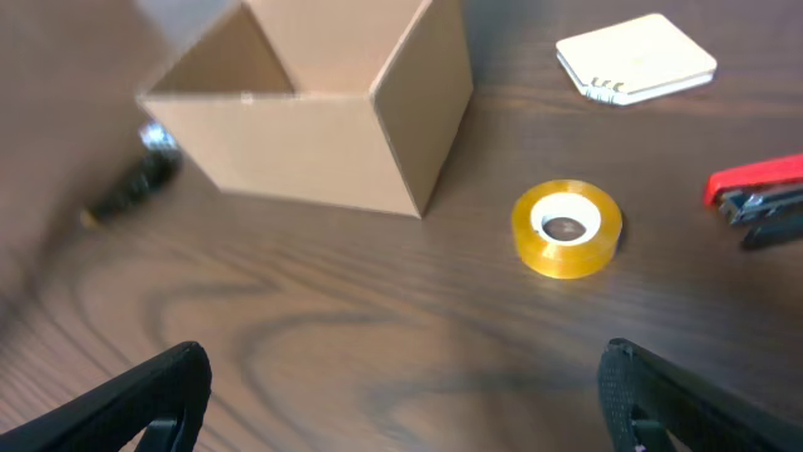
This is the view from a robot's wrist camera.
1. How distant is the tape roll from the gripper fingertips? A rough figure will do.
6 inches
